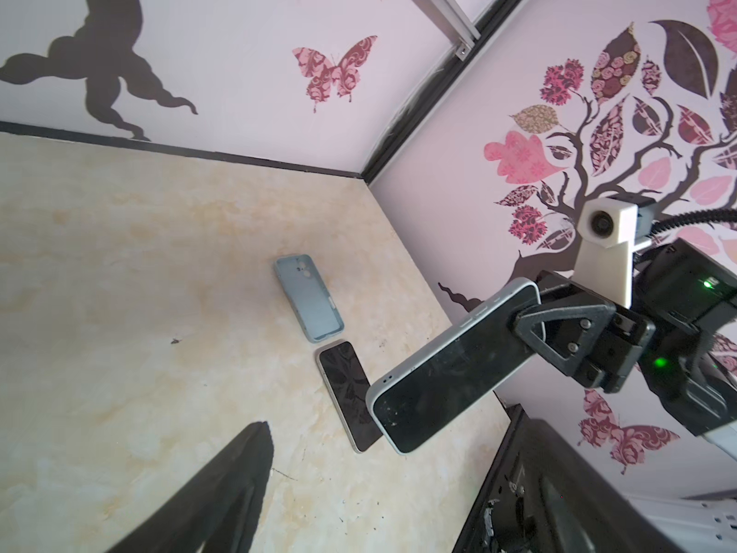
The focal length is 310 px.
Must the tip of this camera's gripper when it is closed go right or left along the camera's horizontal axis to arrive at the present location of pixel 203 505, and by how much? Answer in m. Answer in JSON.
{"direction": "left", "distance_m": 0.042}

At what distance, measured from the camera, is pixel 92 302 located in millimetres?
358

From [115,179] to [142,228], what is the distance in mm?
77

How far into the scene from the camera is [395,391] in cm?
21.7

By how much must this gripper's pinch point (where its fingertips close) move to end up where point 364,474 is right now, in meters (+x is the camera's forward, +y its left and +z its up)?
(0.342, 0.012, -0.208)

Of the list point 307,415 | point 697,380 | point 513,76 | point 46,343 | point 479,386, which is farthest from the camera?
point 513,76

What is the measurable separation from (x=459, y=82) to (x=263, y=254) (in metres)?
0.636

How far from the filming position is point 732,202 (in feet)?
1.627

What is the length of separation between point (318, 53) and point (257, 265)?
1.266 ft

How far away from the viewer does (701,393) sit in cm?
26.0

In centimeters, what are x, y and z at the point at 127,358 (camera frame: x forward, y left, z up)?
(35.1, 25.0, -8.0)

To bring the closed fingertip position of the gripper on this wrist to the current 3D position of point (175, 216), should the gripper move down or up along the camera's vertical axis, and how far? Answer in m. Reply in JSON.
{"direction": "up", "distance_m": 0.128}

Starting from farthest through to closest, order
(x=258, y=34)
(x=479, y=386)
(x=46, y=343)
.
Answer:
(x=258, y=34) → (x=46, y=343) → (x=479, y=386)

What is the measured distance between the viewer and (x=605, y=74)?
1.904 ft

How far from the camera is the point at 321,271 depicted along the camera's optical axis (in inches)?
23.49

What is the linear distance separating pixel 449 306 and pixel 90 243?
739 mm

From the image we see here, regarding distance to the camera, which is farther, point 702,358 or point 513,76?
point 513,76

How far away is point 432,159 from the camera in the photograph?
0.831m

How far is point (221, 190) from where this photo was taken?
1.797ft

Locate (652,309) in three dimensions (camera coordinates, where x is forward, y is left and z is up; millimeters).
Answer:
(268, -266, -29)

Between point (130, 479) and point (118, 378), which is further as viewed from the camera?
point (118, 378)

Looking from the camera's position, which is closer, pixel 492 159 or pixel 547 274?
pixel 547 274

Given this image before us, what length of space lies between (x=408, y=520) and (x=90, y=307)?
1.521 ft

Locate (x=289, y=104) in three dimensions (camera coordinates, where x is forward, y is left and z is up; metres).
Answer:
(0.627, 0.157, 0.325)

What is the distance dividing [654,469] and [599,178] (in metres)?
0.597

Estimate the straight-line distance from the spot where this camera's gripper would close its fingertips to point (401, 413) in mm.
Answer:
134

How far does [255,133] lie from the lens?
25.09 inches
